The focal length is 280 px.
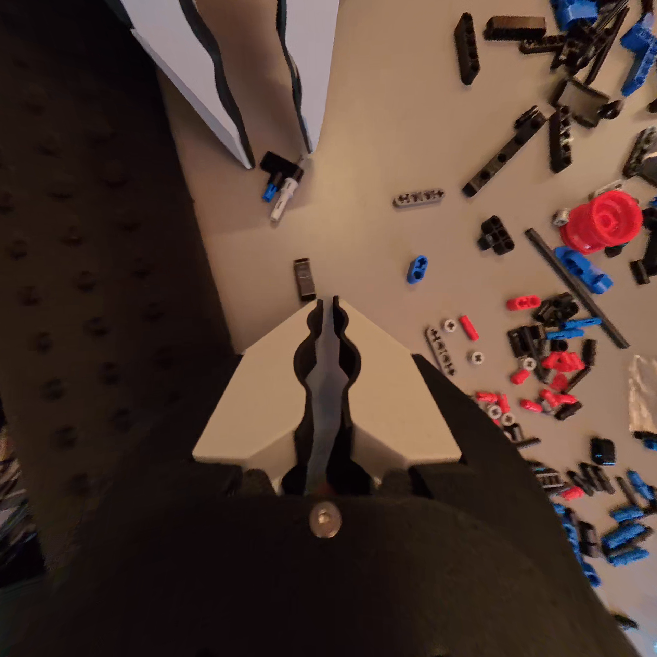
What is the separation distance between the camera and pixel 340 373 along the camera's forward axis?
0.155 m

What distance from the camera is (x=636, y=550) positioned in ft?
0.526

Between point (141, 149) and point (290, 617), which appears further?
point (141, 149)

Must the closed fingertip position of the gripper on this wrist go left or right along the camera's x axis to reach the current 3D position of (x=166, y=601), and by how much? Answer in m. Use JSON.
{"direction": "left", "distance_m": 0.024}

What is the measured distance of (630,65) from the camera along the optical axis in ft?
0.616

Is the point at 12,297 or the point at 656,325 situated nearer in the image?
the point at 12,297

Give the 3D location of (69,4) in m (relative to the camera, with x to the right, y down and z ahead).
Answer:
(-0.124, -0.155, 0.132)

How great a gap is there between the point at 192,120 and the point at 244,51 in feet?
0.173

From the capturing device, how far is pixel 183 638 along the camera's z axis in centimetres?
3.7

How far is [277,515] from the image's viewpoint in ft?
0.163

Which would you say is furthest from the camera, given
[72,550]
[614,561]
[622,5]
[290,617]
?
[622,5]

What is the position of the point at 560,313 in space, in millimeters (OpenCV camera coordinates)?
(141, -9, 167)

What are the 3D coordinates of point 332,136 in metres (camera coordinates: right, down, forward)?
(0.002, -0.114, 0.163)

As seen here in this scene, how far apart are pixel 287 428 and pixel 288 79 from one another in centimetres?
19.6

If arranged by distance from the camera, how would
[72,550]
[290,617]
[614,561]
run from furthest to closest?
[614,561] → [72,550] → [290,617]

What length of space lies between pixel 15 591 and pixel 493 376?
36.6 cm

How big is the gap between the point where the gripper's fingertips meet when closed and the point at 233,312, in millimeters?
53

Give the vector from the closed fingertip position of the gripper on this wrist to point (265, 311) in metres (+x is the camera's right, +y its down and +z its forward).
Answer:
(-0.035, 0.006, 0.000)

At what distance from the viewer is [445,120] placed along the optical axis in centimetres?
17.1

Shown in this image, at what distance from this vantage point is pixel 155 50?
101 mm

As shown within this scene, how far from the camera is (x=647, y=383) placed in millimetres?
173

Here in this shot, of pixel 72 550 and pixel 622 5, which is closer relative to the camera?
pixel 72 550

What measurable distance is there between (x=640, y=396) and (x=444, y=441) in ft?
0.648

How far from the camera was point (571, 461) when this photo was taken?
6.50 inches

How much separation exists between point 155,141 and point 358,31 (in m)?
0.140

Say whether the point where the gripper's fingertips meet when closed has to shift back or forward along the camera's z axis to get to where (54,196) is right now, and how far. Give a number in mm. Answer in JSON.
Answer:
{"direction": "back", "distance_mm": 27}

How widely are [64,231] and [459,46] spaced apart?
0.806 feet
